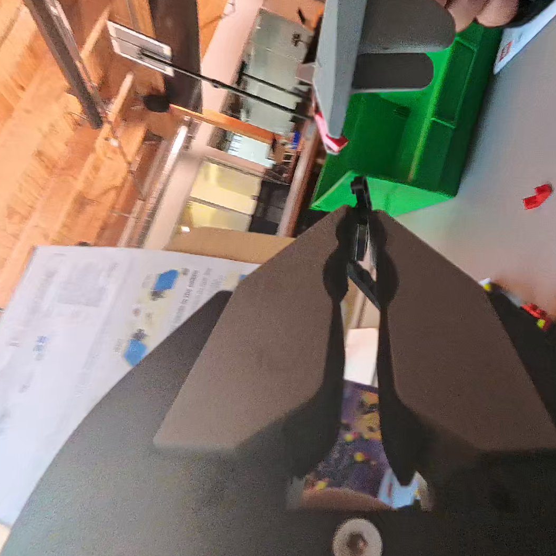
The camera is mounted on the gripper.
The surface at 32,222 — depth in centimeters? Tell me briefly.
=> About 557.0cm from the camera.
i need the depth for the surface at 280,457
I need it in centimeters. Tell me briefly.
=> Approximately 7.1cm.
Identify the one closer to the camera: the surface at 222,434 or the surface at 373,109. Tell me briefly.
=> The surface at 222,434.
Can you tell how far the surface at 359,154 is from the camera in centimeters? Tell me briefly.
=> Approximately 62.1cm.
